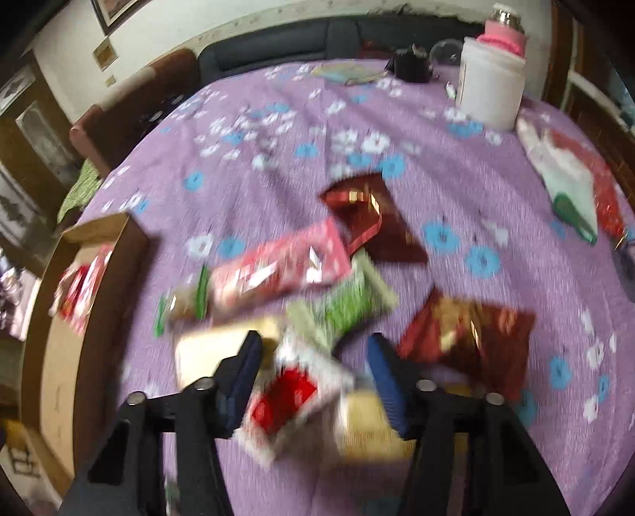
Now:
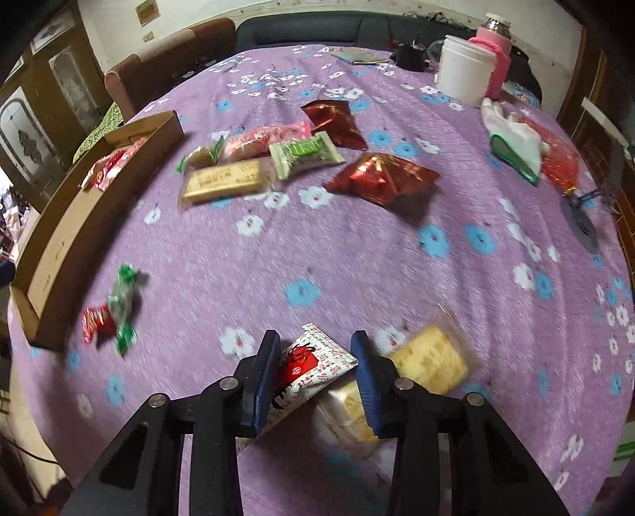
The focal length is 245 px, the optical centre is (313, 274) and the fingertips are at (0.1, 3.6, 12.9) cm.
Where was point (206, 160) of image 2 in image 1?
[192, 316]
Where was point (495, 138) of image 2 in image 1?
[560, 199]
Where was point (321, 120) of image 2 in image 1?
[355, 222]
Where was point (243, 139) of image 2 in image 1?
[238, 274]
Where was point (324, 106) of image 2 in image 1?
[358, 196]
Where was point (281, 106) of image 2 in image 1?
[277, 185]
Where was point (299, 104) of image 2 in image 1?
[304, 177]
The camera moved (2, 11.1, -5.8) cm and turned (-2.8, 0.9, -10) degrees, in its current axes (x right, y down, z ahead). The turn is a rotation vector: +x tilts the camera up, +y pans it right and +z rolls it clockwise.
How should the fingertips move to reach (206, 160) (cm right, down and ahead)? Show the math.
In image 1: (192, 316)
Lens distortion: too large to triangulate
Depth by eye ~ 19.1 cm
Right of the camera ~ -9.8 cm
Down from the camera ~ -10.4 cm
Offset = (right, down, depth) - fingertips = (-9.8, -10.4, 19.1) - (0.1, 3.6, 12.9) = (-9.9, -14.0, 6.2) cm
Between the fingers? no
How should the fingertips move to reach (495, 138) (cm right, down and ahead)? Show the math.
In image 1: (560, 199)
Lens distortion: too large to triangulate
Depth by eye ~ 17.4 cm
Right of the camera ~ 19.2 cm
Down from the camera ~ -14.3 cm
Offset = (right, down, depth) - fingertips = (19.2, -14.3, 17.4) - (0.1, 3.6, 12.9) = (19.1, -17.9, 4.5) cm
Between the fingers? no
